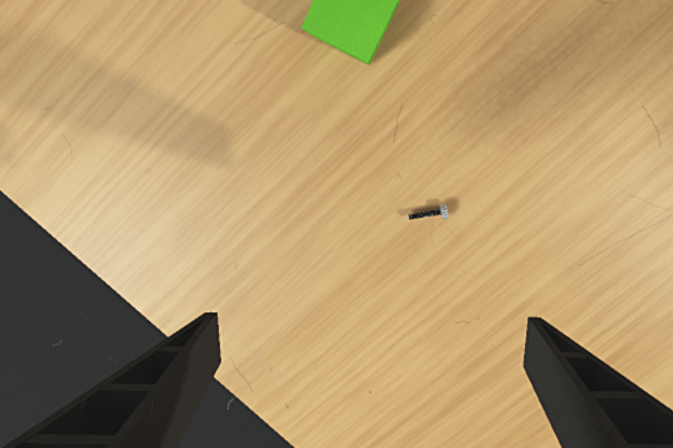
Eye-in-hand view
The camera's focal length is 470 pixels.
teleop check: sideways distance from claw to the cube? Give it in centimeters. 0.8 centimeters to the left
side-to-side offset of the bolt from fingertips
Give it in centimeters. 2.6 centimeters to the right
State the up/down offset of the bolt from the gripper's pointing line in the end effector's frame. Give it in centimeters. 0.7 centimeters up
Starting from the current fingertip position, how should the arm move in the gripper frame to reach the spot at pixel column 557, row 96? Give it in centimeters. 7.8 centimeters to the right, 5.7 centimeters up, 9.7 centimeters forward
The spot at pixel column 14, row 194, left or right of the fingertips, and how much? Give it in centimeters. 16.3 centimeters to the left
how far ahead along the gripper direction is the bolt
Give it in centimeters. 9.2 centimeters
